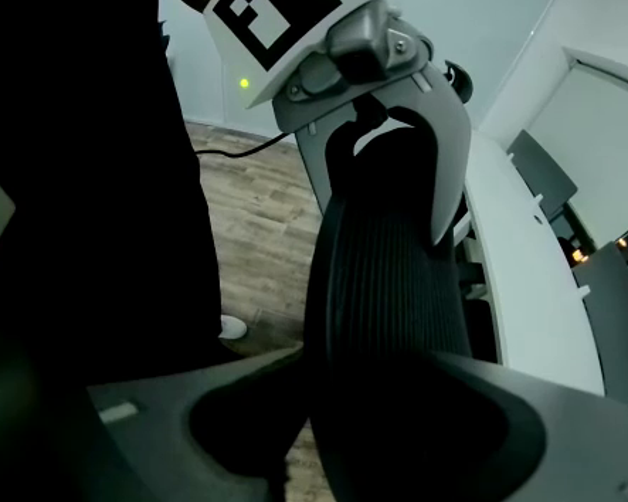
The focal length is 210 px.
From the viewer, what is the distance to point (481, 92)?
109.6 cm

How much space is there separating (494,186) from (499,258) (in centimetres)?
53.3

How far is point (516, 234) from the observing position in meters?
0.623

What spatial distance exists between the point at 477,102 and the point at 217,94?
2358 millimetres

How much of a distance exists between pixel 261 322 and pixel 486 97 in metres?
2.278

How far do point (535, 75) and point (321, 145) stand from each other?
6.971 feet

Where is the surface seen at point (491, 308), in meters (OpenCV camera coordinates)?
(0.508, 0.178, 0.477)

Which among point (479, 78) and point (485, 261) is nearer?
point (485, 261)

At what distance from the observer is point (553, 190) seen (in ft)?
2.253

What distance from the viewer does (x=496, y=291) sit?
475 millimetres

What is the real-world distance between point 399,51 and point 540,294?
2.846ft

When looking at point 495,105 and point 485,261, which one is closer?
point 485,261

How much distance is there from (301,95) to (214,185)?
172.3cm

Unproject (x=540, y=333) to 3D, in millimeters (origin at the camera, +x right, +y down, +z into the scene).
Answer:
(660, 267, 392)

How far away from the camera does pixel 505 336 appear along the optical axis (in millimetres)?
396

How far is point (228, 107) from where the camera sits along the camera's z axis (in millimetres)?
1883

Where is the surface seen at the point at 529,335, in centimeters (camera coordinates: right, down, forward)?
(59.5, 25.7, 39.2)

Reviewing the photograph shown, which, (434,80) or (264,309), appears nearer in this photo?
(434,80)

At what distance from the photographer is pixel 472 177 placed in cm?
80.7

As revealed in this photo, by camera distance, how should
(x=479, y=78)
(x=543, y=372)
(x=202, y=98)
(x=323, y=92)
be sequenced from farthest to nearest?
(x=202, y=98) > (x=479, y=78) > (x=543, y=372) > (x=323, y=92)

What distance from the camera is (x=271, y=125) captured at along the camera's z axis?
1.925 meters

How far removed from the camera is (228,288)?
120.9 centimetres

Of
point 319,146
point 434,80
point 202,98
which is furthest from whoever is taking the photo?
point 202,98
